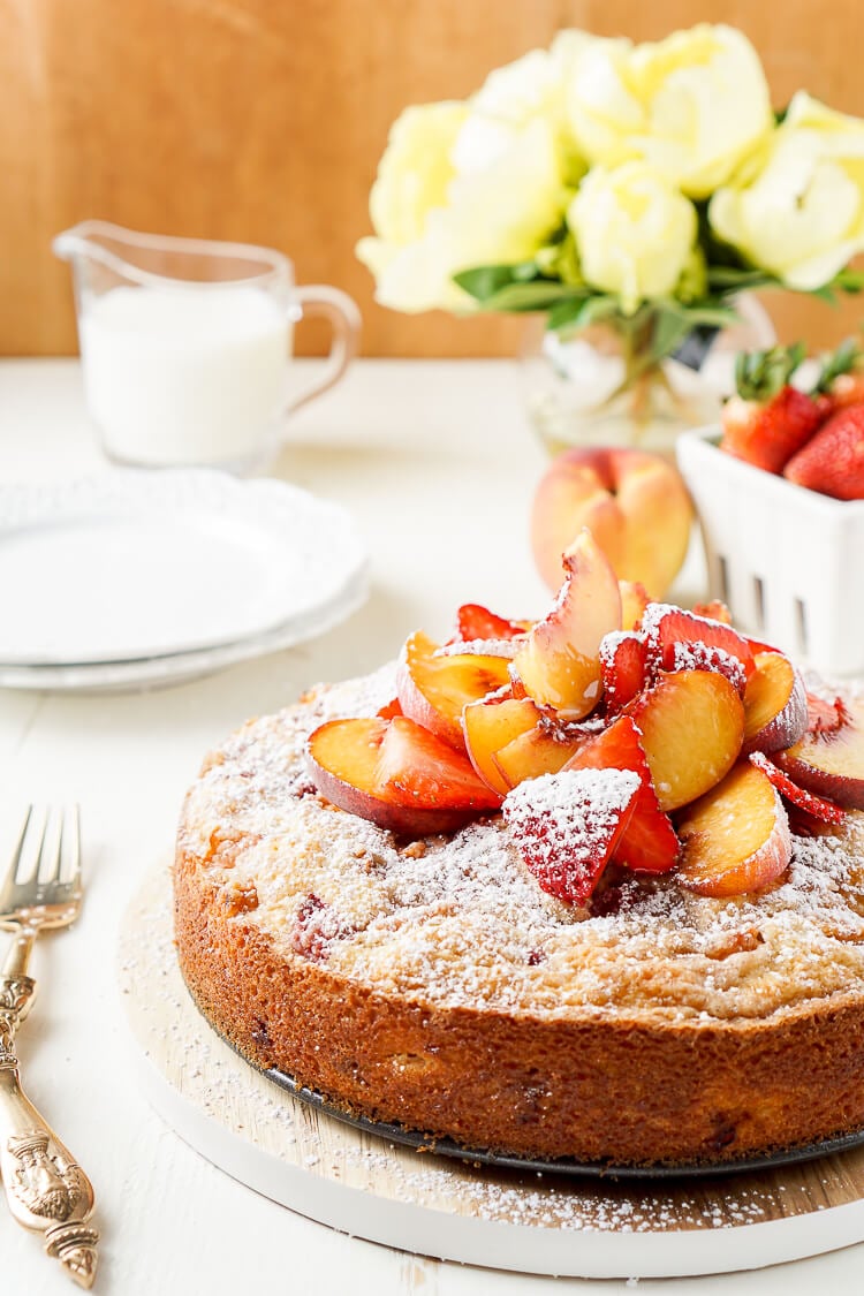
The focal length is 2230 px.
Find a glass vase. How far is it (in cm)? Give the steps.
Pixel: (628, 384)
Edges: (528, 402), (773, 342)
Span in pixels = √((773 − 528)² + (402 − 342)²) = 252 px
Actual span ≈ 11.5 cm
Distance = focal length × actual span ÷ span in pixels = 2230 × 11.5 ÷ 252 = 101.8 cm
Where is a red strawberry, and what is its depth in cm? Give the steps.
Pixel: (646, 816)
Edges: (606, 729), (662, 872)
Span in pixels = √((662 − 606)² + (872 − 729)²) = 154 px
Actual span ≈ 4.1 cm
Distance = focal length × actual span ÷ span in pixels = 2230 × 4.1 ÷ 154 = 59.4 cm
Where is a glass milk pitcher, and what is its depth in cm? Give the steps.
Pixel: (194, 345)
Edges: (53, 247), (320, 394)
Span in pixels = √((320 − 53)² + (394 − 247)²) = 305 px
Actual span ≈ 14.5 cm
Distance = focal length × actual span ÷ span in pixels = 2230 × 14.5 ÷ 305 = 106.0 cm
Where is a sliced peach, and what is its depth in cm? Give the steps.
Pixel: (571, 635)
Edges: (553, 707), (590, 531)
Span in pixels = √((590 − 553)² + (707 − 531)²) = 180 px
Actual span ≈ 5.0 cm
Distance = focal length × actual span ÷ span in pixels = 2230 × 5.0 ÷ 180 = 61.9 cm
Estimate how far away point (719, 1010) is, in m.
0.570
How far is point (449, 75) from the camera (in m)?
1.288
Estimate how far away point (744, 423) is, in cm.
85.5
